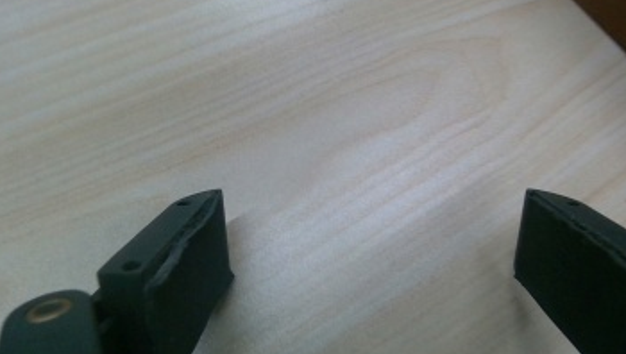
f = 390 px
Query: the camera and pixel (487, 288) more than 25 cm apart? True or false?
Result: false
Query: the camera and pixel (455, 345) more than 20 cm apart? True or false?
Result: false
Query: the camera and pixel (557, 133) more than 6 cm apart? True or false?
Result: true
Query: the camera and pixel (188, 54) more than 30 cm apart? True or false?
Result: false
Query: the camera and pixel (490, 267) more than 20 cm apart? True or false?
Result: false
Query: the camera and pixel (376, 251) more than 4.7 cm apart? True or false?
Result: true
